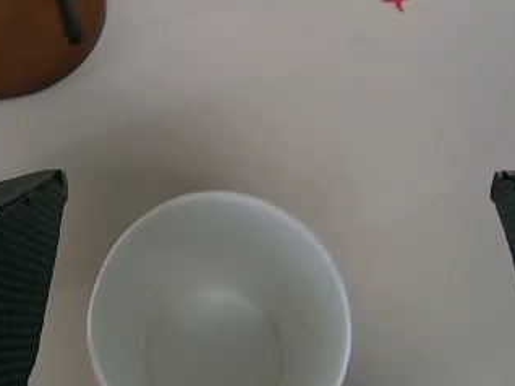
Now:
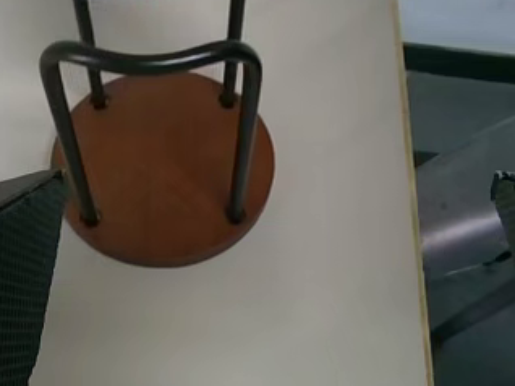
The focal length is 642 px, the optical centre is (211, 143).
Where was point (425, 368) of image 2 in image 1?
out of view
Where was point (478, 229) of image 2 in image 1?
out of view
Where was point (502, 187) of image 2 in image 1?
on the gripper
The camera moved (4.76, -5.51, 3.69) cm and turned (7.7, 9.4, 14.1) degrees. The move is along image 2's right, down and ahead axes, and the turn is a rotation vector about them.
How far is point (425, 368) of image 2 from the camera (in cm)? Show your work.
In image 1: out of view, so can't triangulate
Depth ≈ 26.6 cm
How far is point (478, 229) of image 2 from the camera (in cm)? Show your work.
In image 1: out of view, so can't triangulate
Depth ≈ 49.0 cm
